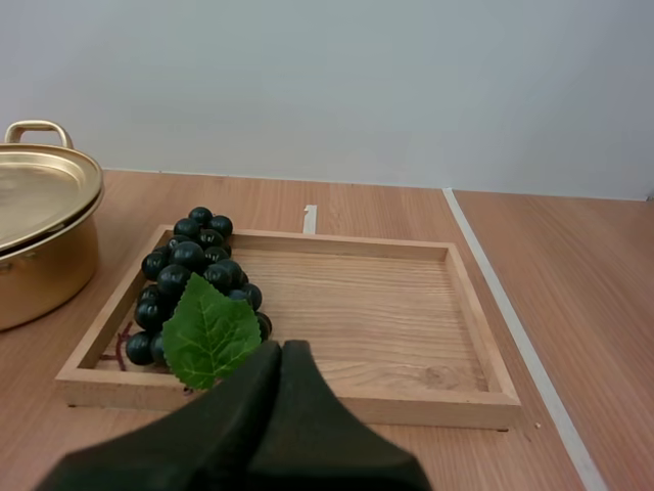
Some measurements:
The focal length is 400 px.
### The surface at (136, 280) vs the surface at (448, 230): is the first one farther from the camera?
no

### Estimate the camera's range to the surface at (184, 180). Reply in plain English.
I'd say 0.47 meters.

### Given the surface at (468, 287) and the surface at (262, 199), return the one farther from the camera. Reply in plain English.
The surface at (262, 199), by depth.

